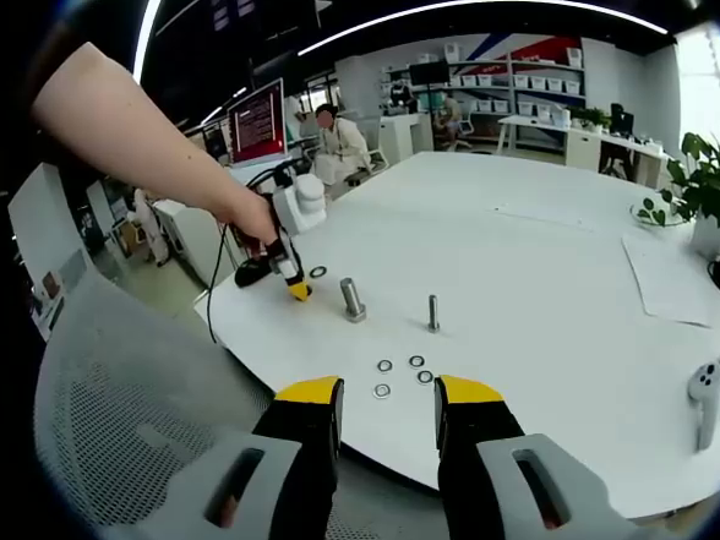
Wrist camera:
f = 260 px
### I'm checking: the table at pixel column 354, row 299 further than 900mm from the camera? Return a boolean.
false

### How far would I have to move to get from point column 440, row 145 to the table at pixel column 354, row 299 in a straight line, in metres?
4.288m

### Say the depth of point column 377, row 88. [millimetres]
4803mm

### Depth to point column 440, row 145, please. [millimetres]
3834mm

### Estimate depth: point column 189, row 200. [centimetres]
24.9cm

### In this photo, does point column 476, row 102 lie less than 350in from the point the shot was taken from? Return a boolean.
true

